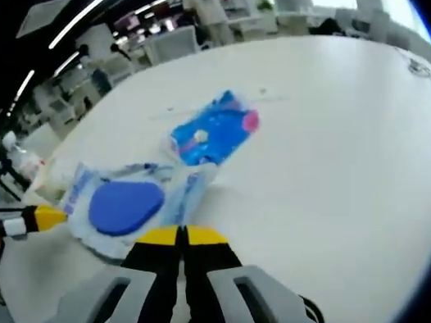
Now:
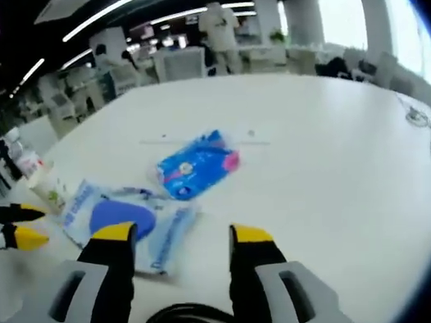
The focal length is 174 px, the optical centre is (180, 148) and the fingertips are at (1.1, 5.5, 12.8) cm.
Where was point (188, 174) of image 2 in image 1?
[205, 141]
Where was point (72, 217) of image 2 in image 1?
[71, 209]
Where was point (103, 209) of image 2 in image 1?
[105, 193]
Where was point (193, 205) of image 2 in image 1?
[207, 168]
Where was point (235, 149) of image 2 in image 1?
[252, 108]
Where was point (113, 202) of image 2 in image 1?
[115, 184]
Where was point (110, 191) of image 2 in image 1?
[110, 172]
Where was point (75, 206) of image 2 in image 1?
[74, 195]
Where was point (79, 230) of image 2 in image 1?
[78, 222]
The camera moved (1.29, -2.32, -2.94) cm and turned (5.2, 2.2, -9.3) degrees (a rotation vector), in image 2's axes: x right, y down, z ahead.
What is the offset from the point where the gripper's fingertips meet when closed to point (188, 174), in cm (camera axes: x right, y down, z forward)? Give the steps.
Match in image 1: (205, 141)
Lens distortion: small
With the camera's turn undone = (205, 141) rotated by (-5.2, -2.2, 9.3) degrees = (198, 160)
Shift in y = 160 - 174 = -14 px
Pixels from centre = 160 - 148 = 12 px
Depth = (focal length * move down - pixels from centre * move ahead) / shift = (174 * (-2.32) - 12 * (-2.94)) / (-14) = (-403.68 - (-35.28)) / (-14) = -368.4 / (-14) = 26.3 cm
Right of the camera = (x - centre x) * depth / focal length = (188 - 180) * 26.3 / 174 = 1.2 cm
Down from the camera = (y - centre y) * depth / focal length = (174 - 148) * 26.3 / 174 = 3.9 cm
From the fingertips = (right, down, depth) - fingertips = (1.2, 3.9, 26.3) - (1.1, 5.5, 12.8) = (0.1, -1.6, 13.5) cm
Between the fingers? no
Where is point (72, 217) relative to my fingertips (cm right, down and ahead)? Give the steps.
Match in image 1: (71, 209)
Lens distortion: too large to triangulate
Depth: about 23.1 cm
Right of the camera: about -17.8 cm
Down from the camera: about 11.4 cm
From the fingertips = (right, down, depth) - fingertips = (-17.8, 11.4, 23.1) - (1.1, 5.5, 12.8) = (-18.9, 5.9, 10.3) cm
Between the fingers? no
